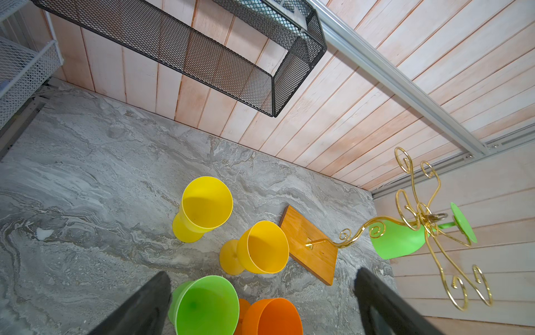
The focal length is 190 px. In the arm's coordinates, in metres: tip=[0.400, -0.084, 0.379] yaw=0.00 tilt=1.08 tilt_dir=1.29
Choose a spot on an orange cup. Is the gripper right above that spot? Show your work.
Orange cup: pixel (272, 315)
Spot straight below the gripper: (173, 293)
Error right in the picture ≈ 0.165 m
Error up in the picture ≈ -0.035 m
Picture right, in the arm's axes = (cos(yaw), sin(yaw)) = (cos(0.00), sin(0.00)) = (1.000, 0.000)
Picture up, in the arm's axes = (-sin(yaw), cos(yaw)) = (0.000, 1.000)
Move = error right * picture right + error up * picture up = 0.165 * (1.000, 0.000) + (-0.035) * (0.000, 1.000) = (0.165, -0.035) m
Target = tip + move = (0.400, -0.084) + (0.165, -0.035) = (0.565, -0.119) m
Distance to move = sqrt(0.165^2 + (-0.035)^2) = 0.169 m
Lined up (within 0.02 m)? 0.169 >= 0.02, so no
